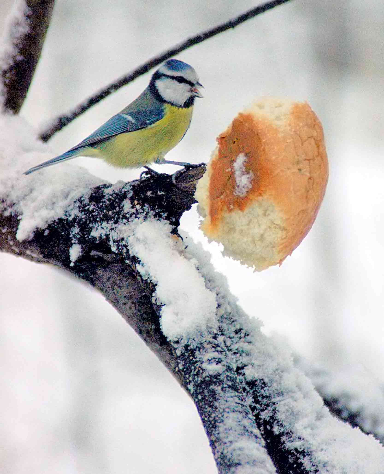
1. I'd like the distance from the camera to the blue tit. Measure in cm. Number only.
51.1
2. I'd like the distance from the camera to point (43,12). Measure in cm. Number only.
45.0
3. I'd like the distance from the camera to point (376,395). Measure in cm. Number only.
39.3
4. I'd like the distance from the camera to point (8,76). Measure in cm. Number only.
45.6
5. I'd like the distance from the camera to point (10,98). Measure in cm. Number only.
45.8
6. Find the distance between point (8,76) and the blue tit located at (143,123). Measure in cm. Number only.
9.4
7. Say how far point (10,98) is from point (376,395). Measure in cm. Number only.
26.1
